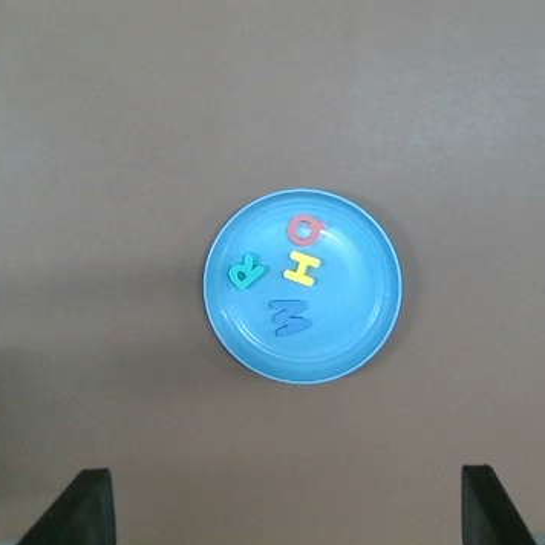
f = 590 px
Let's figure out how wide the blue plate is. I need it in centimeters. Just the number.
19.9

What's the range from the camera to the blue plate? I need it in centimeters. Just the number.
61.0

